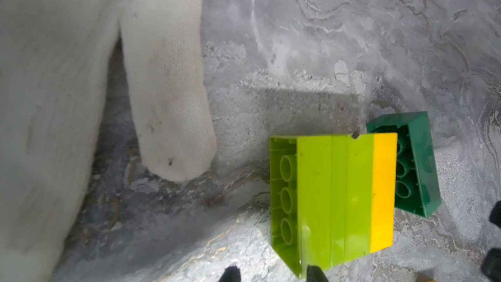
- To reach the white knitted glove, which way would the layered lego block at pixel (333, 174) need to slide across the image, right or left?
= left
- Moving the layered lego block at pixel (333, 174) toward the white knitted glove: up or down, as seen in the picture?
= up
